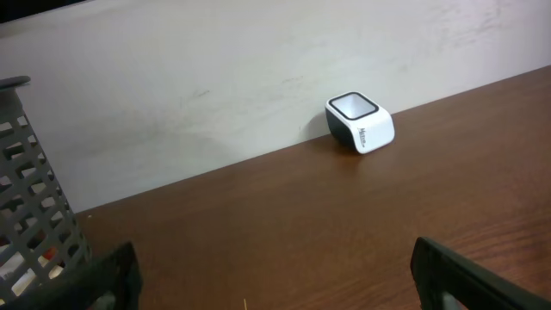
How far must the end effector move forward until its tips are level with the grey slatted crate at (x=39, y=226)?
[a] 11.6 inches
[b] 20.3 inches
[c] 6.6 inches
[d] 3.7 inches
c
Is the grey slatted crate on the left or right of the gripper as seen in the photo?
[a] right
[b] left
b
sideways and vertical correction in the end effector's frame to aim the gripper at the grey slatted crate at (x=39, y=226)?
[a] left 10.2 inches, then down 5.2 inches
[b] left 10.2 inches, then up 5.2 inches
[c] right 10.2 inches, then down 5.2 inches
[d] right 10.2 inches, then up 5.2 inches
a
